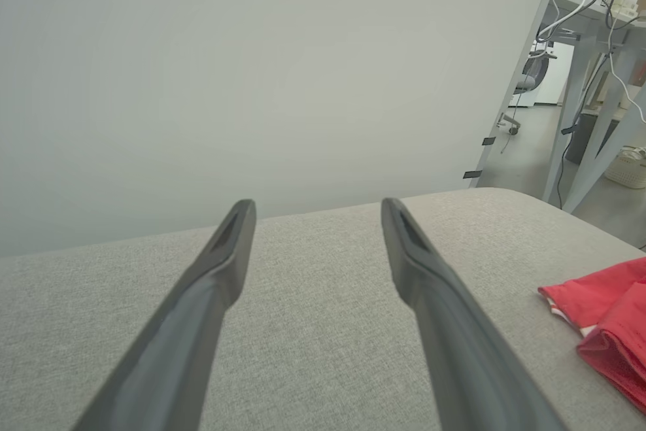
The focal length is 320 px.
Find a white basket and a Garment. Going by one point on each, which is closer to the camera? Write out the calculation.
White basket: pixel (637, 164), depth: about 176.1 cm
Garment: pixel (643, 307), depth: about 24.3 cm
Comparison: 24.3 < 176.1
Answer: Garment
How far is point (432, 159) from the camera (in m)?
0.761
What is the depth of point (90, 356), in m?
0.206
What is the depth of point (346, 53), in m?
0.554
